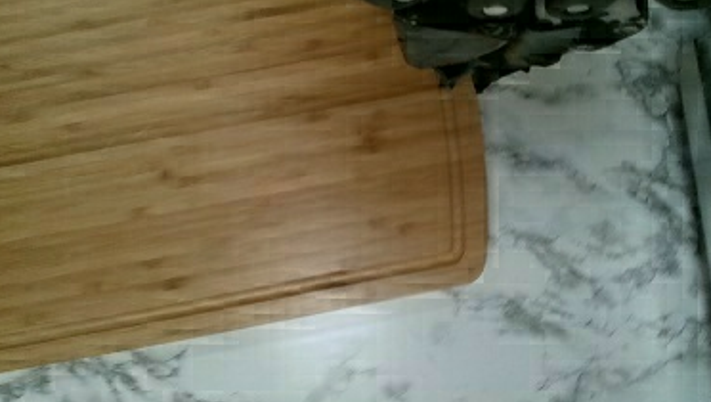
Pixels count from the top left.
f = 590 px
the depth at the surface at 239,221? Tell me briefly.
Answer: 400 mm or so.
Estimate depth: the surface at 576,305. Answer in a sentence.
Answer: Its depth is about 408 mm.
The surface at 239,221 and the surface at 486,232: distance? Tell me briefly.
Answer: 166 mm or so.
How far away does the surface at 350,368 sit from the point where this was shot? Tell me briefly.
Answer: Looks like 406 mm.
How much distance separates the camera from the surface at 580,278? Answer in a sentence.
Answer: The surface at 580,278 sits about 410 mm away.
